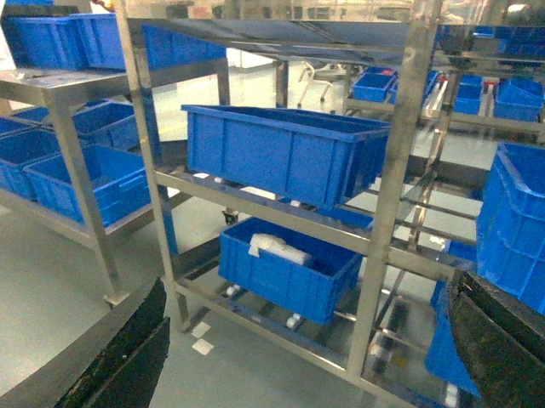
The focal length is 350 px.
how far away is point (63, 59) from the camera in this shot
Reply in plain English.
From the lens, point (63, 59) is about 126.5cm away.

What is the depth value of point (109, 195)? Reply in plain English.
Looking through the camera, point (109, 195) is about 118.5cm away.

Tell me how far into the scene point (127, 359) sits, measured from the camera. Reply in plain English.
The range from the camera to point (127, 359) is 7.7cm.

